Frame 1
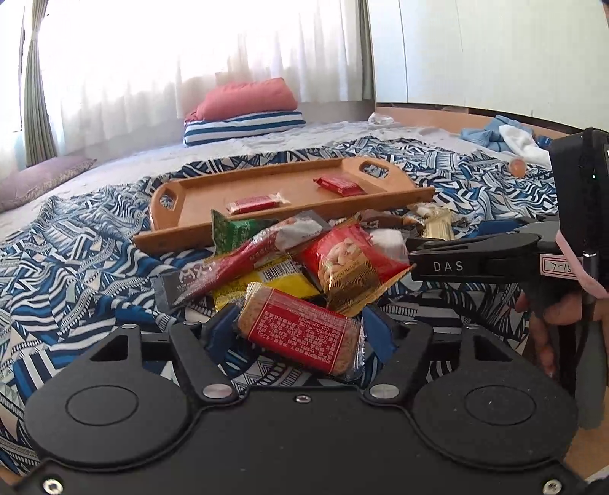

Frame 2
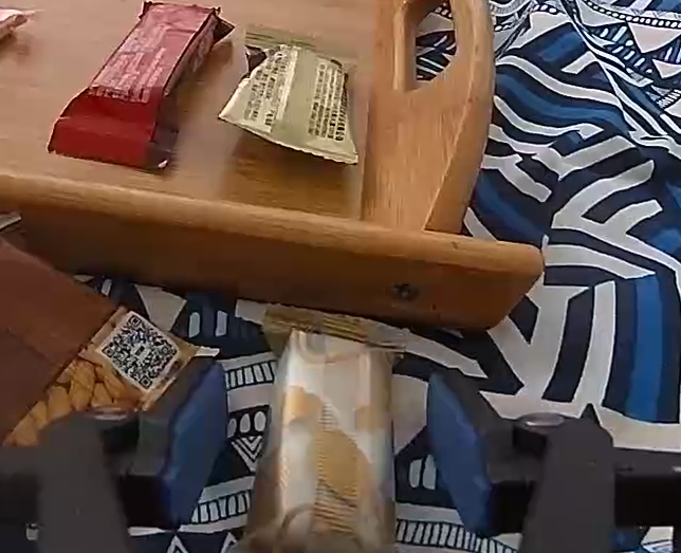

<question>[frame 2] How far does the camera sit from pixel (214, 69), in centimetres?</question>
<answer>26.6cm.</answer>
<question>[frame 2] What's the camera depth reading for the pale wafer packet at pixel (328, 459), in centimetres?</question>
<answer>12.9cm.</answer>
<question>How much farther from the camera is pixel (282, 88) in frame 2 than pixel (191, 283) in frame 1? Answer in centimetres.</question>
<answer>3.9cm.</answer>
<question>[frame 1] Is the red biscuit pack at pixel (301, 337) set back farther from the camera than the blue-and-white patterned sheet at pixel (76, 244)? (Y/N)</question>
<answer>N.</answer>
